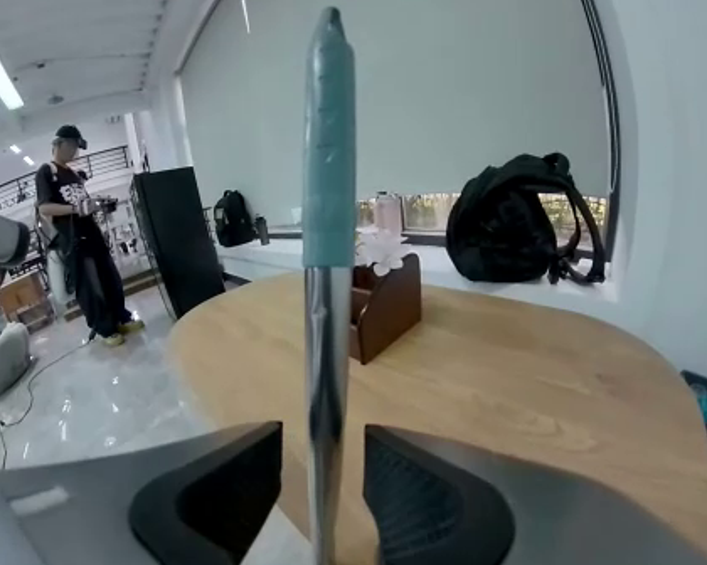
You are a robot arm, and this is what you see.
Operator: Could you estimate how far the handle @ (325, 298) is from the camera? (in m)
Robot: 0.079
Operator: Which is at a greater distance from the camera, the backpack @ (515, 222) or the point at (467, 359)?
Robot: backpack @ (515, 222)
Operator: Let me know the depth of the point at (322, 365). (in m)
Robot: 0.082
